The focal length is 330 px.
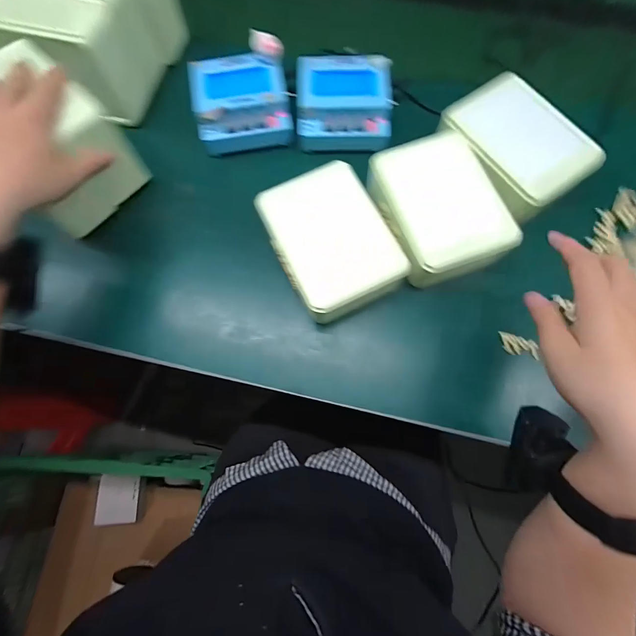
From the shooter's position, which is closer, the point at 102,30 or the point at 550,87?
the point at 102,30

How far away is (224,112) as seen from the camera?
37.3cm

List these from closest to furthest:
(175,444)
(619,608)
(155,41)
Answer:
1. (619,608)
2. (155,41)
3. (175,444)

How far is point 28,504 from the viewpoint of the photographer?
2.466ft

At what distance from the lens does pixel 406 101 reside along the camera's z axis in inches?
16.88

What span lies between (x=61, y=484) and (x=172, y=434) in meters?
0.307

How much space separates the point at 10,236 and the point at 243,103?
10.26 inches

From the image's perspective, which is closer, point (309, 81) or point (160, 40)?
point (309, 81)

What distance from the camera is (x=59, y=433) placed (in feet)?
2.777

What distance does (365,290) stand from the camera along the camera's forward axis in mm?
314

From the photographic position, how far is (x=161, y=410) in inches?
41.86

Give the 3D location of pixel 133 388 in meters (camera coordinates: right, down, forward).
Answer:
(-0.563, 0.215, 1.006)

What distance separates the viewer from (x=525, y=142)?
36.0cm

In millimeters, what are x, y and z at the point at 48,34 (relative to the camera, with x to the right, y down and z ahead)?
(-267, -280, 327)

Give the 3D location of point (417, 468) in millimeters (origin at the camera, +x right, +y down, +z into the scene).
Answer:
(143, 217, 474)

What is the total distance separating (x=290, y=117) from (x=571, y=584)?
50.1 cm

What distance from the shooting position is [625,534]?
200 millimetres

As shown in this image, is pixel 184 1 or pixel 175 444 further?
pixel 175 444

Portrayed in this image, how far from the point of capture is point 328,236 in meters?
0.328

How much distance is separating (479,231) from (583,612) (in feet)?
0.989

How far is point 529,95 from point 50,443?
1.162m

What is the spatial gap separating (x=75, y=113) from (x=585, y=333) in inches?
17.67

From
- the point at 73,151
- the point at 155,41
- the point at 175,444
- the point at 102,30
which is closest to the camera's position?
the point at 73,151
